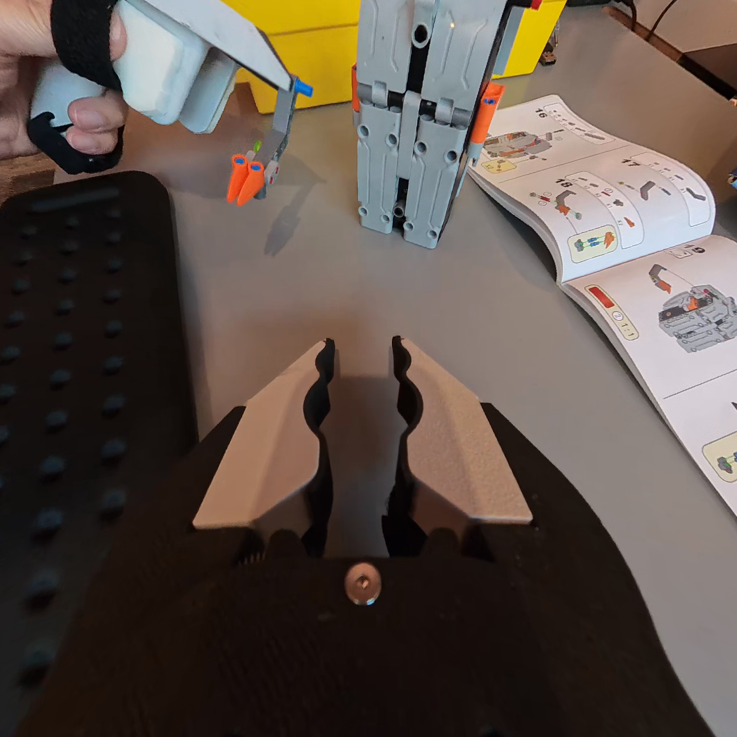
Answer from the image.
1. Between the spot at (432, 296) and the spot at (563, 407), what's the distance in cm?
9.6
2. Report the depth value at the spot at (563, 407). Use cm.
16.4
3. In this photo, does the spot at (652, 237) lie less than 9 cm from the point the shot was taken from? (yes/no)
No
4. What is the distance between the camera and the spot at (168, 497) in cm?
6.8
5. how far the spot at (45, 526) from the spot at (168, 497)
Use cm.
10.2
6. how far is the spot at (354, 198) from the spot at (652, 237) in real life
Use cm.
20.1
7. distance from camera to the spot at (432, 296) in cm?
19.3
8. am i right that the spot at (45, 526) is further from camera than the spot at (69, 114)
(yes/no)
No
